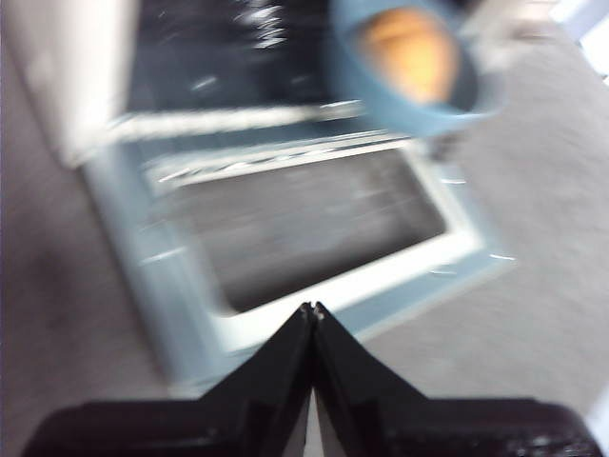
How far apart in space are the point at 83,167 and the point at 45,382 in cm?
13.8

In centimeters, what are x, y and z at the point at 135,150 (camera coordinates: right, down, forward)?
(-11.1, -4.9, 27.3)

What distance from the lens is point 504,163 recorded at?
0.54 meters

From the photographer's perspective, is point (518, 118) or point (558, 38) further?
point (558, 38)

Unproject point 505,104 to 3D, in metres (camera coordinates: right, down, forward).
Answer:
(0.275, -0.176, 0.614)

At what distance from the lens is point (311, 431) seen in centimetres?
27.5

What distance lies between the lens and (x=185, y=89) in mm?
339

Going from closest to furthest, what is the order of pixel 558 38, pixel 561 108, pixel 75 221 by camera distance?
pixel 75 221, pixel 561 108, pixel 558 38

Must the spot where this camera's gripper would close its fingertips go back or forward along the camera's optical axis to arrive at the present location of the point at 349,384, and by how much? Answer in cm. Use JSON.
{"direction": "back", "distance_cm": 4.0}

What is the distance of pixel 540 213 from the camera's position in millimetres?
518

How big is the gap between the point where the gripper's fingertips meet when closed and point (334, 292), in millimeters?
161

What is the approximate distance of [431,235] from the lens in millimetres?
414

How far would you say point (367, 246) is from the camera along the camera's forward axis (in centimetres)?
37.2

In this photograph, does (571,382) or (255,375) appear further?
(571,382)

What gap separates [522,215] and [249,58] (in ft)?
1.14

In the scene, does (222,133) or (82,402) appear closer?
(82,402)

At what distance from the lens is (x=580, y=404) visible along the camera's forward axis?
39.7 centimetres

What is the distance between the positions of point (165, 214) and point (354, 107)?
0.542ft

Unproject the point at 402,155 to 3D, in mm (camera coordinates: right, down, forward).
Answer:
(95, -77, 452)

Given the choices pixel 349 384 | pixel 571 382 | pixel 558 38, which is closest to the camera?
pixel 349 384

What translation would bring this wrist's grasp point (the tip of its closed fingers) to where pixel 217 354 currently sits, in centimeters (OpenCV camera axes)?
(-5.7, 4.5, 13.5)

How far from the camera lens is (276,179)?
361 mm

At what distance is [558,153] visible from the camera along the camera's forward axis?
2.003ft

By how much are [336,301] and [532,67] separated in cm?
64.3

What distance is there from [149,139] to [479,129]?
0.42 metres

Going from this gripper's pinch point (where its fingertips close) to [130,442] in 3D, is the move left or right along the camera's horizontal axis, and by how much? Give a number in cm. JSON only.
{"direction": "left", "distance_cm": 2.3}

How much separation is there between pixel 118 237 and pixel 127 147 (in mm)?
58
